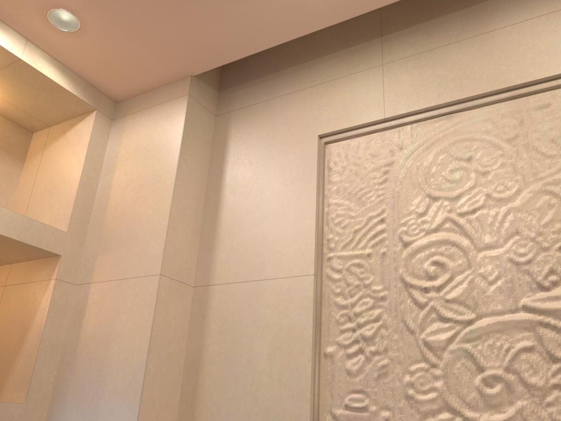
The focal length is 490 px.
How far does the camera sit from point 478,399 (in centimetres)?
105

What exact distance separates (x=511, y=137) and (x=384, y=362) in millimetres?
640

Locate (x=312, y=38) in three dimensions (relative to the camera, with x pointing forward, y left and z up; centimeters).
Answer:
(168, -11, 60)

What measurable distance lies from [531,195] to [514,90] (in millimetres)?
294

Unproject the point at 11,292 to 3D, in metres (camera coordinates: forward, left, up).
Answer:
(1.63, 0.90, -0.28)

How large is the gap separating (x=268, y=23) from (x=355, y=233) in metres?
0.68

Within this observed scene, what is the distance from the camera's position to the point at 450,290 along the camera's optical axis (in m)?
1.16

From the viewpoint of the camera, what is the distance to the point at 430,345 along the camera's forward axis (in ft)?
3.72

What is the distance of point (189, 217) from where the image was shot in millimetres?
1568

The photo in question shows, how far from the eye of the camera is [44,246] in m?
1.52

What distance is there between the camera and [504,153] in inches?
47.8

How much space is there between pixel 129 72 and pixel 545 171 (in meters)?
1.34

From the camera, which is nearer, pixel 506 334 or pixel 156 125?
pixel 506 334

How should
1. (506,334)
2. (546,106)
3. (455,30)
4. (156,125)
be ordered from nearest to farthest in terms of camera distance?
(506,334)
(546,106)
(455,30)
(156,125)

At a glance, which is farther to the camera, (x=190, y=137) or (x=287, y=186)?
(x=190, y=137)

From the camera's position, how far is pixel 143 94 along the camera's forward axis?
5.93ft

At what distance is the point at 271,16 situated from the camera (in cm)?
143

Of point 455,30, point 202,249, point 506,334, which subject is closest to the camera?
point 506,334

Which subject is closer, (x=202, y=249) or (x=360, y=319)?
(x=360, y=319)

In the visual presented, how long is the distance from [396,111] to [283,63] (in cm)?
51

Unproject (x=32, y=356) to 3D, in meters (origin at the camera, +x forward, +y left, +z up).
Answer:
(1.45, 0.74, -0.44)

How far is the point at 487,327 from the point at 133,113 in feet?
4.51

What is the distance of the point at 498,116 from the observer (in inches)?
49.6
